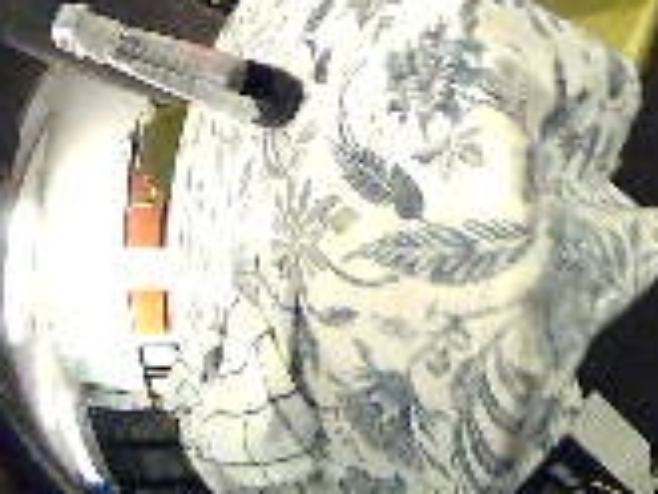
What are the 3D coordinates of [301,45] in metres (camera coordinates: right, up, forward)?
(-0.046, 0.201, 0.283)

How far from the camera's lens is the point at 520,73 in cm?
12.8

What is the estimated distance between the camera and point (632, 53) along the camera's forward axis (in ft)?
0.625

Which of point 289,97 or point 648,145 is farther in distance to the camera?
point 648,145

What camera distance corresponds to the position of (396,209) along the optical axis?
177 mm

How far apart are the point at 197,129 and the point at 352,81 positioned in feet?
1.854

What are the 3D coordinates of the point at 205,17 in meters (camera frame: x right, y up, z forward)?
(-0.828, 1.134, 1.429)

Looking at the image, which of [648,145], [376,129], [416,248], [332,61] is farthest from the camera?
[648,145]

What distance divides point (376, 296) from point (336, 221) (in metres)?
0.062

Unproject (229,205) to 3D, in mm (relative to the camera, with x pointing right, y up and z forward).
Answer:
(-134, 48, 424)

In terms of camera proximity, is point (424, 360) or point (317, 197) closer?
point (424, 360)

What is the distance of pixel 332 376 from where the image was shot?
9.75 inches

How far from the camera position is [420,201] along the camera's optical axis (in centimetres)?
16.2

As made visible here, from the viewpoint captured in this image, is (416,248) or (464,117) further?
(416,248)

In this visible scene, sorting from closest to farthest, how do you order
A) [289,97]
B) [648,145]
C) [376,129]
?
[376,129] → [289,97] → [648,145]

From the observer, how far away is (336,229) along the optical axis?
225 mm

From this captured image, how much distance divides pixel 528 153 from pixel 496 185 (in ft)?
0.081

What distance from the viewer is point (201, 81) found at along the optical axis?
230 mm

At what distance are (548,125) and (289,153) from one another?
23.4 centimetres

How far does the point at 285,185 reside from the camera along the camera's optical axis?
0.952ft

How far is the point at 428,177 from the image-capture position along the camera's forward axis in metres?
0.156

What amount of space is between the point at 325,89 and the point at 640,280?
0.320m

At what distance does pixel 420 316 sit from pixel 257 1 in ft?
1.852
